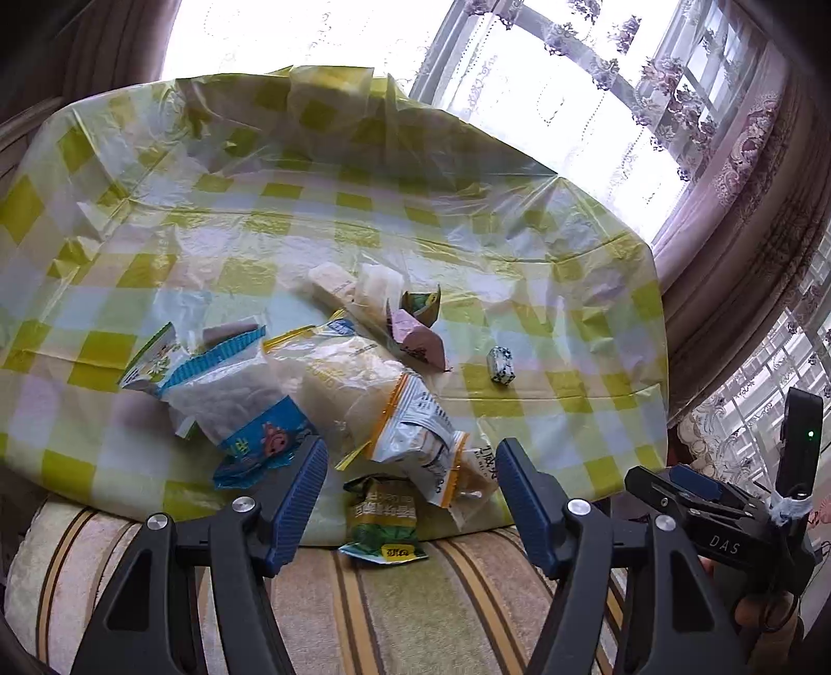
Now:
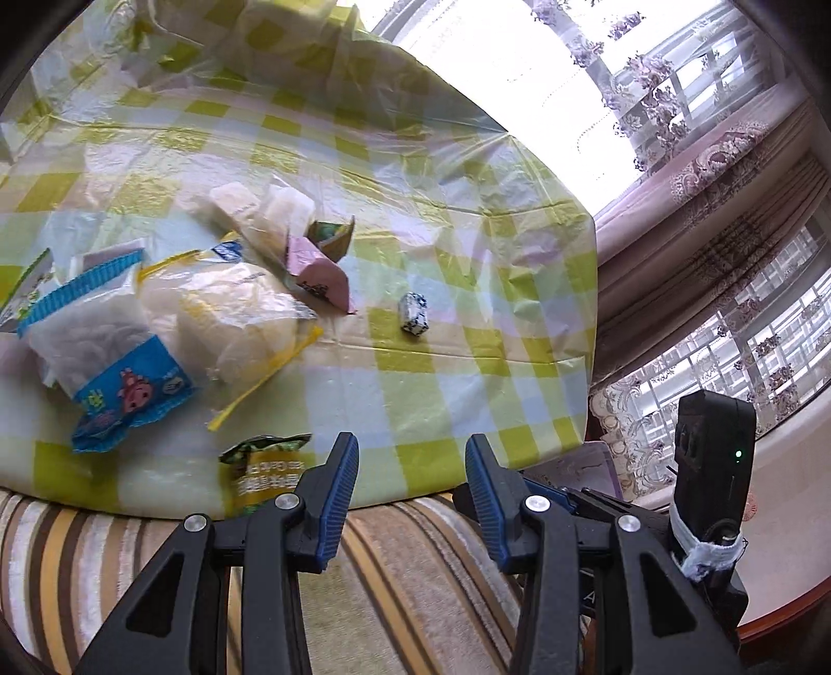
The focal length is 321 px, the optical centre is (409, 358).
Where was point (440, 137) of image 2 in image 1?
[498, 191]
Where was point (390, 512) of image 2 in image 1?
[491, 536]
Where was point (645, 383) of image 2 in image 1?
[729, 401]
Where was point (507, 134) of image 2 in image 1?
[557, 176]
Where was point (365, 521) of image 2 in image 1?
[469, 543]
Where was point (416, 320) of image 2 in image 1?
[503, 370]
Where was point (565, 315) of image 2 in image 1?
[638, 347]
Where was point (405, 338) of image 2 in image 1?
[496, 388]
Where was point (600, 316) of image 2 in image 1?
[677, 339]
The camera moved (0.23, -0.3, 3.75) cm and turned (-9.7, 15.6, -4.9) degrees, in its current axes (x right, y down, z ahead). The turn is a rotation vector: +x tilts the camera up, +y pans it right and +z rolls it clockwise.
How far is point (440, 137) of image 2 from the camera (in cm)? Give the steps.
Match in image 1: (498, 191)
Lens distortion: too large to triangulate
Depth ≈ 48.4 cm
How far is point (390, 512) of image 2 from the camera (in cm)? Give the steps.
Match in image 1: (491, 536)
Lens distortion: too large to triangulate
Depth ≈ 17.5 cm
